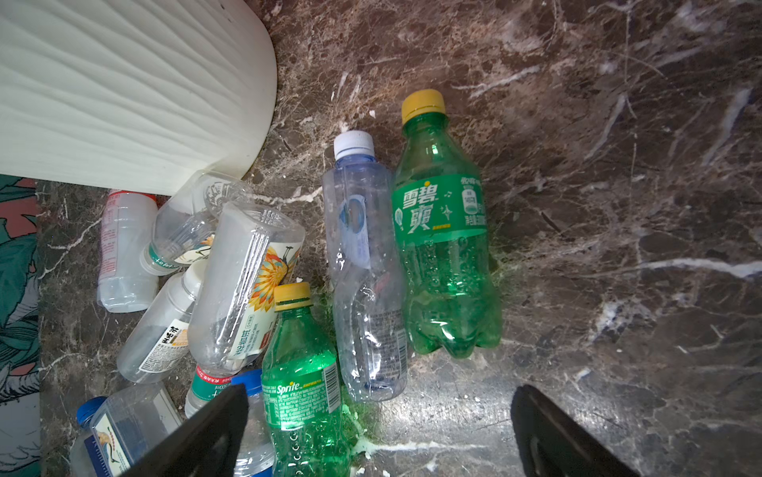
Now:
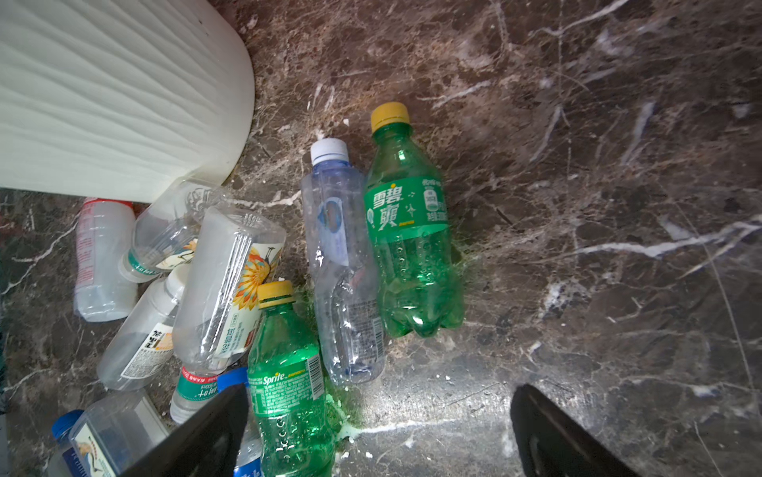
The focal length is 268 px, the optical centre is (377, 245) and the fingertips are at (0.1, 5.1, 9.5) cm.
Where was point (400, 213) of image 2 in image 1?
[434, 215]
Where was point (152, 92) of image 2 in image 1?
[171, 81]
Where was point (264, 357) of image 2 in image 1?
[278, 364]
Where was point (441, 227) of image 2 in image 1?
[478, 232]
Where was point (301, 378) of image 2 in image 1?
[316, 389]
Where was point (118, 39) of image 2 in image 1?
[136, 24]
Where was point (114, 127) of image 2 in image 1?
[131, 117]
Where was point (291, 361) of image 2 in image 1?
[306, 370]
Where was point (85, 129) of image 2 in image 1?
[101, 118]
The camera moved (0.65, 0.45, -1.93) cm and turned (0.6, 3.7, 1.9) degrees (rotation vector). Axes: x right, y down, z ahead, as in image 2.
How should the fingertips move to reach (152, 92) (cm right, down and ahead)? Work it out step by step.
Match in image 1: (171, 81)
Lens distortion: small
With the camera's turn undone = (171, 81) rotated by (-0.6, -3.7, -1.9) degrees = (138, 83)
Shift in x = 138 - 152 = -14 px
Pixels from centre = 138 - 377 = -239 px
Depth = (focal length * move right - pixels from centre * move ahead) / shift = (268 * 0.65 - (-239) * (-1.93)) / (-14) = (174.2 - 461.27) / (-14) = -287.07 / (-14) = 20.5 cm
Right of the camera ≈ -17.3 cm
Down from the camera ≈ -11.0 cm
Offset = (right, down, depth) - fingertips = (-17.3, -11.0, 20.5) - (0.1, 5.1, 9.5) = (-17.4, -16.1, 11.0) cm
Would closing now pinch that exact spot? no
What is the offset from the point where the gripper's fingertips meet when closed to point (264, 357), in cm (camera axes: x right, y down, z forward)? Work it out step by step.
Match in image 1: (278, 364)
Lens distortion: small
With the camera's turn undone = (278, 364) rotated by (-0.6, -3.7, -1.9) degrees = (262, 374)
Shift in y = 374 - 357 = 17 px
Pixels from centre = 374 - 245 = 129 px
Depth = (focal length * move down - pixels from centre * move ahead) / shift = (268 * 0.45 - 129 * (-1.93)) / 17 = (120.6 - (-248.97)) / 17 = 369.57 / 17 = 21.7 cm
Right of the camera ≈ -9.2 cm
Down from the camera ≈ 8.5 cm
Offset = (right, down, depth) - fingertips = (-9.2, 8.5, 21.7) - (0.1, 5.1, 9.5) = (-9.3, 3.4, 12.2) cm
Would closing now pinch that exact spot? no
